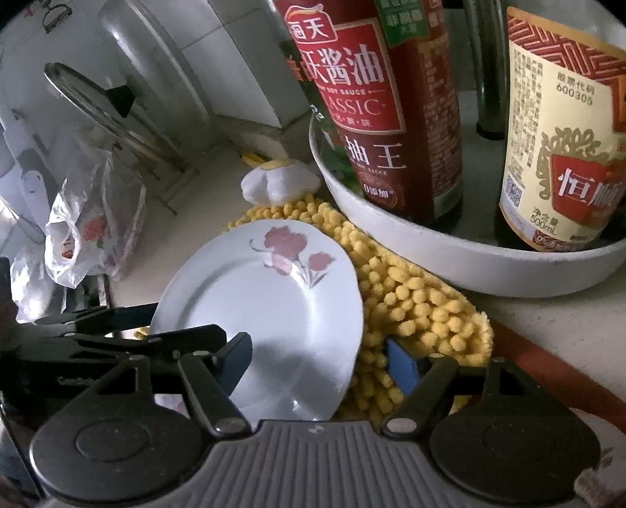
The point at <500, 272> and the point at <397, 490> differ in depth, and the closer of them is the point at <397, 490>.
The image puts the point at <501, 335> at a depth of 0.134 m.
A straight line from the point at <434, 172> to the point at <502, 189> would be 0.036 m long.
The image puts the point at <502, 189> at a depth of 0.115 m.
